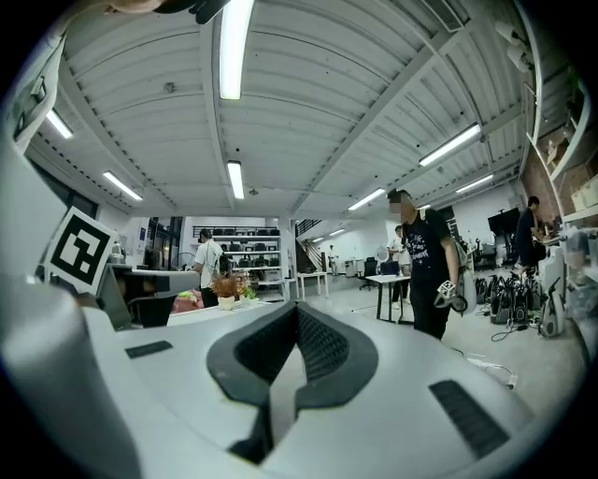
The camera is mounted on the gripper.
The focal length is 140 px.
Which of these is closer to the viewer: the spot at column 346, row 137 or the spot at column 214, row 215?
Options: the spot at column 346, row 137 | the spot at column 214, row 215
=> the spot at column 346, row 137
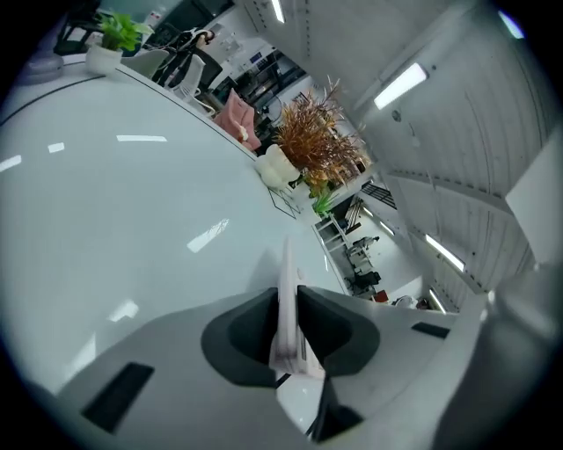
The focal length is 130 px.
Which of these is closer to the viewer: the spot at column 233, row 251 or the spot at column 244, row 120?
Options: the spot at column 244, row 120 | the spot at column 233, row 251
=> the spot at column 233, row 251
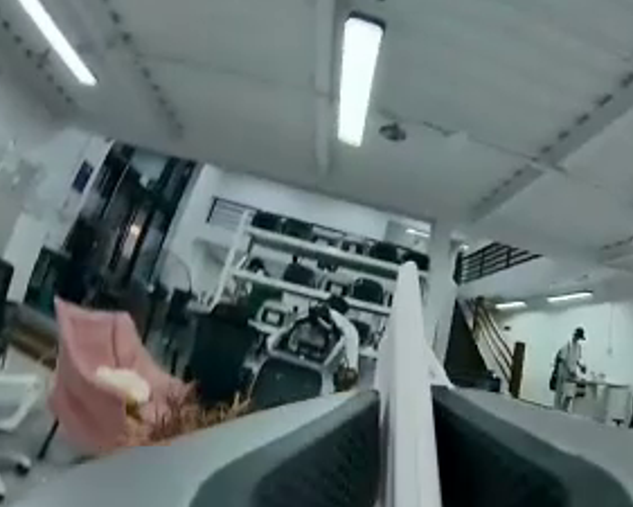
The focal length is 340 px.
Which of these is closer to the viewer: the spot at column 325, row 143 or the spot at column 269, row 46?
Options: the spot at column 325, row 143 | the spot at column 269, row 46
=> the spot at column 269, row 46
